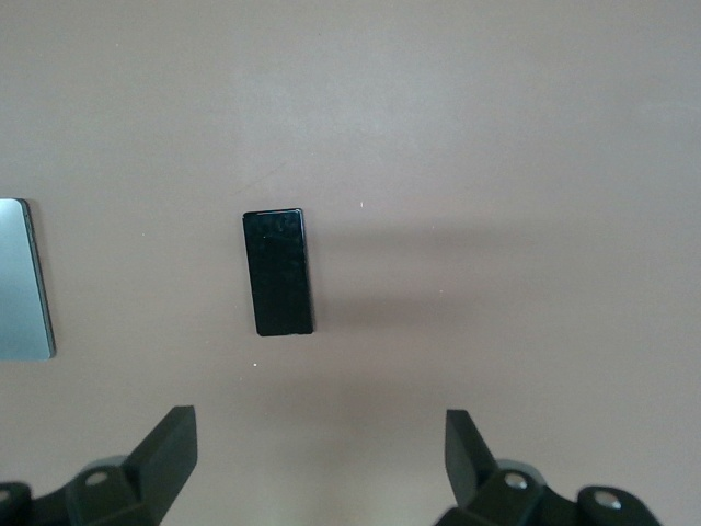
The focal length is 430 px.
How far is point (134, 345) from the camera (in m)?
0.558
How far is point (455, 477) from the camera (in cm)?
13.2
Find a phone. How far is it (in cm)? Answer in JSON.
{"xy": [276, 247], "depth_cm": 51.3}
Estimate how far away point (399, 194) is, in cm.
50.2
